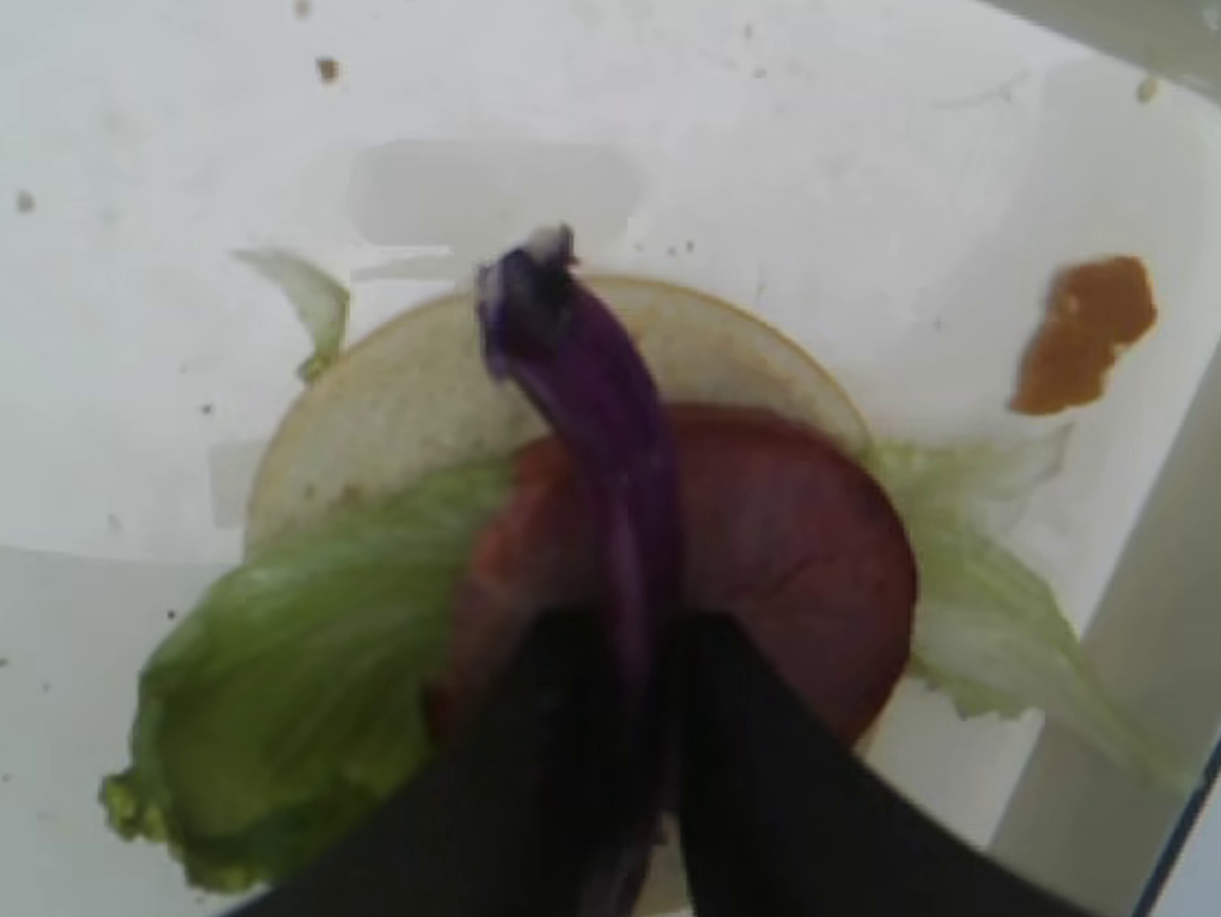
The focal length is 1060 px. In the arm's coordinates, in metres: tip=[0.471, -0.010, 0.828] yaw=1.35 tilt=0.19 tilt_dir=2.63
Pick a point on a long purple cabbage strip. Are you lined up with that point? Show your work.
Long purple cabbage strip: pixel (552, 337)
Where the gripper would land: (639, 690)
Offset right in the image ≈ -0.009 m
Offset up in the image ≈ 0.041 m
Image right, in the arm's axes = (cos(yaw), sin(yaw)) = (cos(1.35), sin(1.35)) = (0.219, 0.976)
Image up, in the arm's axes = (-sin(yaw), cos(yaw)) = (-0.976, 0.219)
Move = offset right * image right + offset up * image up = -0.009 * (0.219, 0.976) + 0.041 * (-0.976, 0.219) = (-0.042, 0.000) m
New position = tip + move = (0.471, -0.010) + (-0.042, 0.000) = (0.429, -0.010) m
Length of the move = sqrt((-0.042)^2 + 0.000^2) = 0.042 m
Lined up (within 0.02 m)? 0.042 >= 0.02, so no
